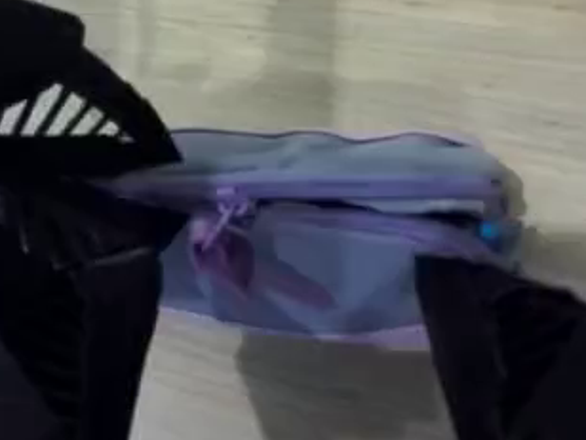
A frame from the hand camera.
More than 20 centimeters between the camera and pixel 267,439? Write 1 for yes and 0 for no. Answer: 1
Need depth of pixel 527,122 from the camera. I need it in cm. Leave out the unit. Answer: 27.5
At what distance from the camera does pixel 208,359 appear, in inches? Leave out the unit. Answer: 12.1
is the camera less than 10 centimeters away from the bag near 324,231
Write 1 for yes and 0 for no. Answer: 0
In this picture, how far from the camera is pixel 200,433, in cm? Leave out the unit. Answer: 30.4
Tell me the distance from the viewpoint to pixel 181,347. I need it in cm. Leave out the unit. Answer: 31.3
